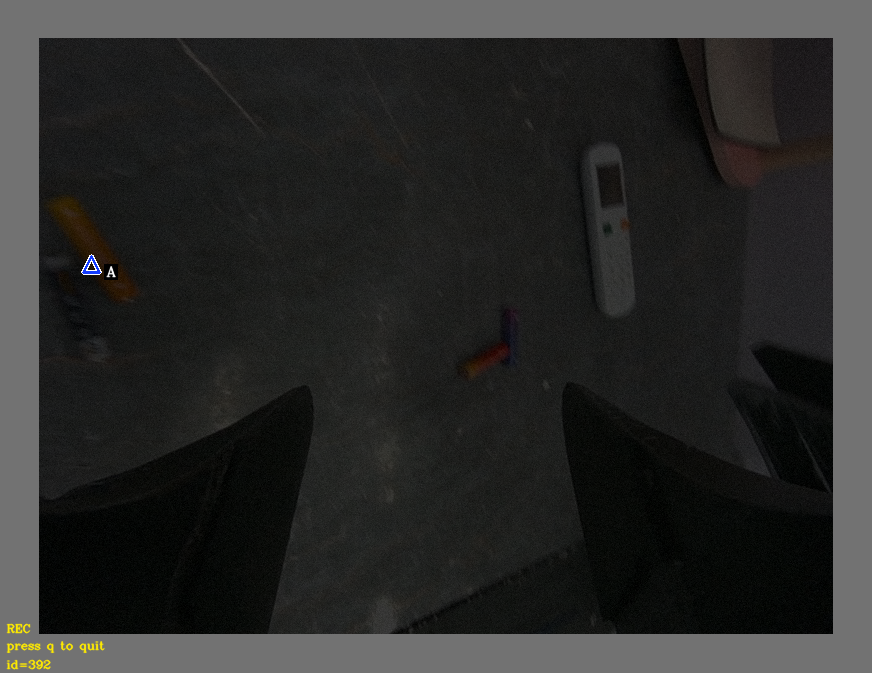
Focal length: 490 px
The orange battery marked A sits 0.15 meters from the gripper's fingertips.
